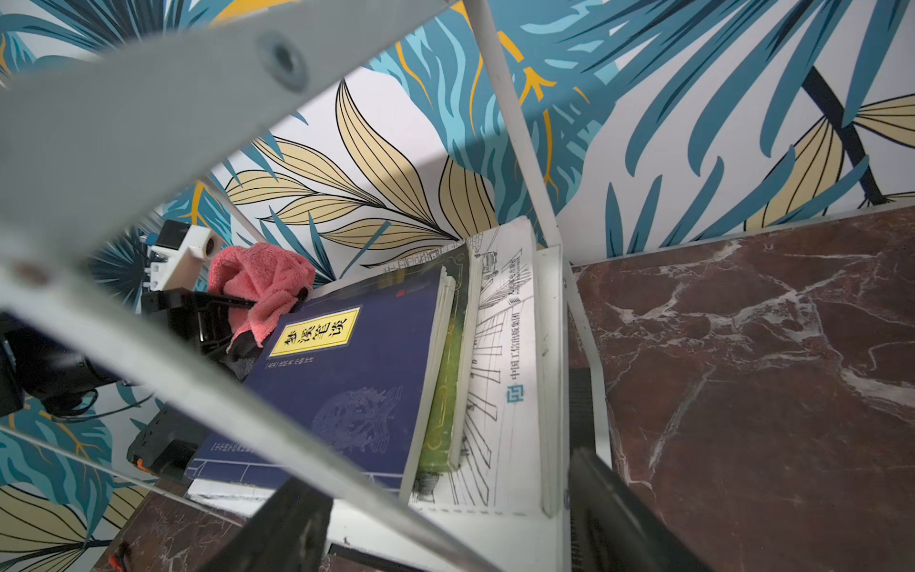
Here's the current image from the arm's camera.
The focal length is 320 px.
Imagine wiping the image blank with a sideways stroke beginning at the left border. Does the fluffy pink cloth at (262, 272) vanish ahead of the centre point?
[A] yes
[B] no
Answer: [A] yes
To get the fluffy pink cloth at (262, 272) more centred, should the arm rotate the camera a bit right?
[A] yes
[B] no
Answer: [B] no
